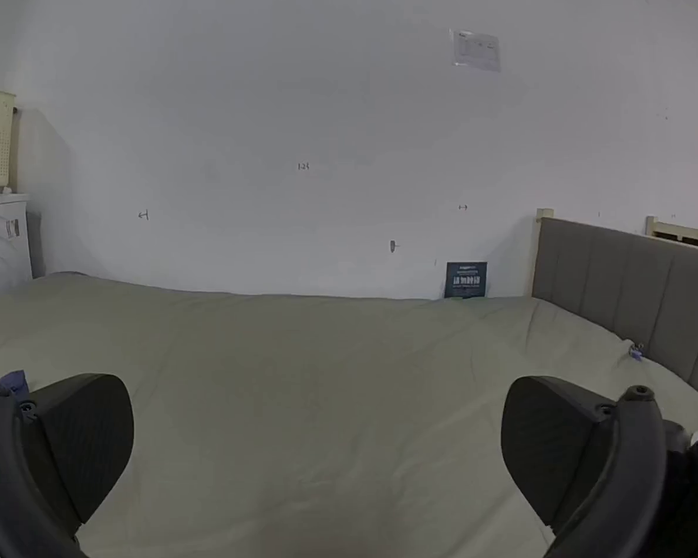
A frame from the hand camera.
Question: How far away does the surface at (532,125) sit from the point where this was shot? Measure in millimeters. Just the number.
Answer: 1146

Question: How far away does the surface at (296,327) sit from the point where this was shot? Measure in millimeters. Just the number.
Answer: 916

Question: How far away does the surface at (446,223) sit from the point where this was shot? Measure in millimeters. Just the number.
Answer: 1226

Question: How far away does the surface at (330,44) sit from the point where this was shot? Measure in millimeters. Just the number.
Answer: 1015

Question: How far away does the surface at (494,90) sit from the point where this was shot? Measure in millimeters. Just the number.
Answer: 1100

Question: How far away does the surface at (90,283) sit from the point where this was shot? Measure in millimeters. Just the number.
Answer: 1037

